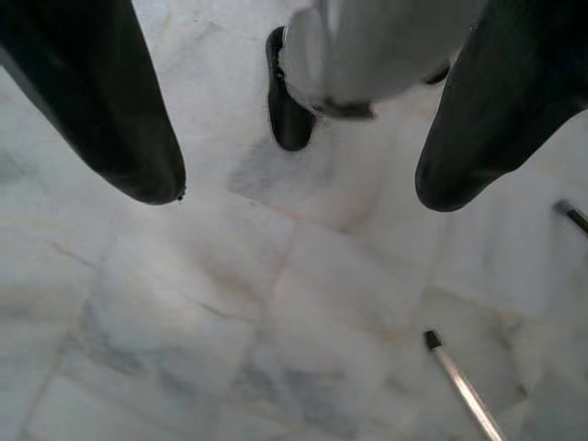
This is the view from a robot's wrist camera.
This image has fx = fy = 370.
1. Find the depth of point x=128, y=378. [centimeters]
roughly 59.7 cm
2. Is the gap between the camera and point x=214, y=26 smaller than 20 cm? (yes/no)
no
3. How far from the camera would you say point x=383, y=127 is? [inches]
roughly 24.2 in
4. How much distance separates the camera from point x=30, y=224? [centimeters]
roughly 55.3 cm
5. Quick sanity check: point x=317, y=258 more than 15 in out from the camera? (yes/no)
yes
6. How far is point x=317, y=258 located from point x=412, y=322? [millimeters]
roughly 215 mm
